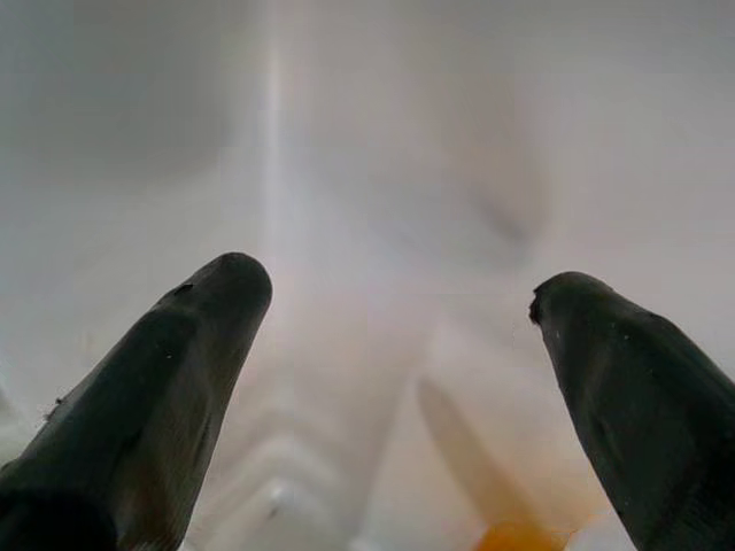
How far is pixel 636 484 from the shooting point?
0.227ft

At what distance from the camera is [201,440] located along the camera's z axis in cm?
7.1

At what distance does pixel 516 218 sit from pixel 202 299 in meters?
0.074

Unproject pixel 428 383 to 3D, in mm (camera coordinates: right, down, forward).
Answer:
(23, 42, 170)

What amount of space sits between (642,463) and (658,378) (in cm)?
1.3

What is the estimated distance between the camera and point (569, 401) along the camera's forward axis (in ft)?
0.292

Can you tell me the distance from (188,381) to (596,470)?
7.0 cm

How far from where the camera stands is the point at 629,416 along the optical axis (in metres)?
0.069

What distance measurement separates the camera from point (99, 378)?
0.062 metres

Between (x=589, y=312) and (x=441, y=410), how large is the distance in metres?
0.103

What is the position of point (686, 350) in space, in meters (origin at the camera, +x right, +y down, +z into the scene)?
(0.047, 0.012, 0.067)

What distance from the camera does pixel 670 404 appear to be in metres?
0.063

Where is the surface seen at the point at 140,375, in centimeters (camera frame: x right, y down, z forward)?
(-3.0, 1.4, 6.1)

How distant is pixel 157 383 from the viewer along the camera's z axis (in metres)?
0.061

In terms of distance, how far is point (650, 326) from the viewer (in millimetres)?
72

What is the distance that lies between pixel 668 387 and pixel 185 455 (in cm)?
6.8

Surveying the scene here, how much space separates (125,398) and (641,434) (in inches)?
2.80

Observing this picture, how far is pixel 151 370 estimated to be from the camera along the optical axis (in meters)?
0.062
